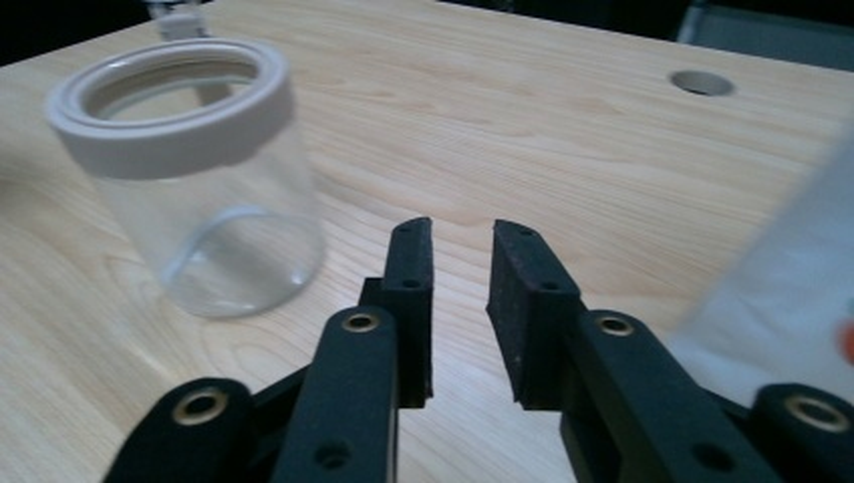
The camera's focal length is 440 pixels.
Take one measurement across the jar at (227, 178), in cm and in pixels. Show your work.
Real size ≈ 11.7 cm
Opposite edges: (137, 51), (306, 287)
Size in the image = sqrt((306 - 137)^2 + (287 - 51)^2) = 290 px
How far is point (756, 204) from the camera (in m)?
0.245
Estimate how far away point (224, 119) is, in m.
0.136
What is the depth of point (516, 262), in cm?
8.8
